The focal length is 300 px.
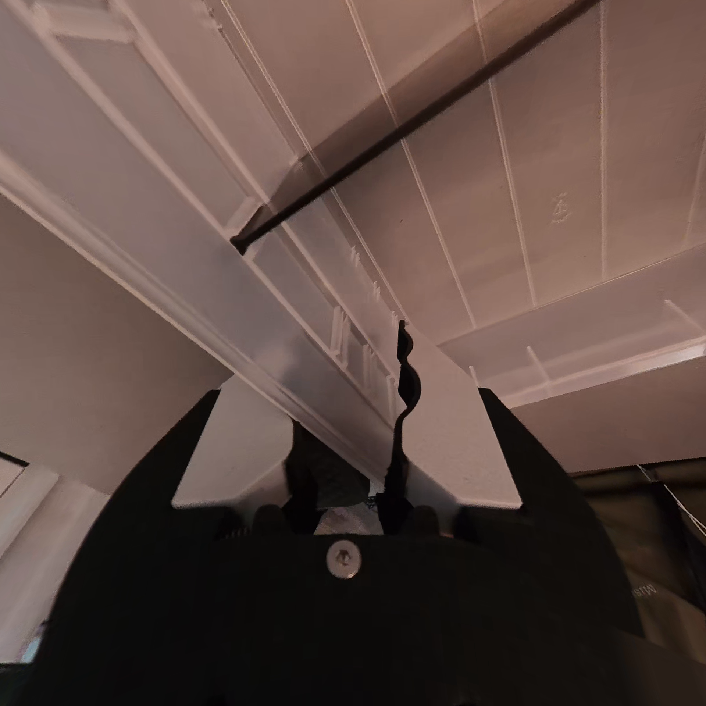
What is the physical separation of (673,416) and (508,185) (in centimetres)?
26.7

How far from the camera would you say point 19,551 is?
1614mm

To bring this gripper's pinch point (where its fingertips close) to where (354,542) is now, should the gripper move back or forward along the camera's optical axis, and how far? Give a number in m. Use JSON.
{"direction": "back", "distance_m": 0.100}

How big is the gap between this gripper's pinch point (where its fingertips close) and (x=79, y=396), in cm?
25.0

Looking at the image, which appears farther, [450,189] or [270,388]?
[450,189]

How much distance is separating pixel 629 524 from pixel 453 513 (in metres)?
0.454

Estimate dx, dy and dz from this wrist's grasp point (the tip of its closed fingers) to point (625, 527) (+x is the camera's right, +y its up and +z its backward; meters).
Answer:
(0.325, -0.221, -0.199)

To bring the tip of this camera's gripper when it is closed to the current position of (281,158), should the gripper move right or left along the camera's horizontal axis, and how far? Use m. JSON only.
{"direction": "left", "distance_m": 0.027}

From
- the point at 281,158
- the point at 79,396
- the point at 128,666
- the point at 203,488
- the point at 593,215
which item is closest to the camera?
the point at 128,666

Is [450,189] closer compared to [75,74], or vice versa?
[75,74]

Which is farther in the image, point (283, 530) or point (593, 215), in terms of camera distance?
point (593, 215)

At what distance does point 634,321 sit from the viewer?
0.152m

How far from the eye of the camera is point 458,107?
0.114 m

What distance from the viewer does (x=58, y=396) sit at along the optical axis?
0.246 metres

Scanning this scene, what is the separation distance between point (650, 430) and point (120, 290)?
1.404 feet

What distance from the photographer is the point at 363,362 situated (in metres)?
0.131

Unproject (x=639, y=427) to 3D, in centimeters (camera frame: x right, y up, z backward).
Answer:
(25.4, -6.6, -26.3)

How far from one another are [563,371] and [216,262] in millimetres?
172

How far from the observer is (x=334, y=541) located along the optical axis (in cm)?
5.2

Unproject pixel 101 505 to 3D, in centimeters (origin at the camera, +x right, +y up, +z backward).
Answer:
(-169.7, -102.9, -200.0)

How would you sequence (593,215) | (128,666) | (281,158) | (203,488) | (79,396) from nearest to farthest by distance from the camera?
(128,666)
(203,488)
(281,158)
(593,215)
(79,396)

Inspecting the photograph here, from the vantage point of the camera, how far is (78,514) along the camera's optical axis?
6.186 feet

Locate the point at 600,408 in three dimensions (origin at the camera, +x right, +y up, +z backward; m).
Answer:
(0.205, -0.046, -0.245)

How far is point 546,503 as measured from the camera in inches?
2.43

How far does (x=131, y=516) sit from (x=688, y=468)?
0.533m

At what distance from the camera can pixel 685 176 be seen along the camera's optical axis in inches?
5.08
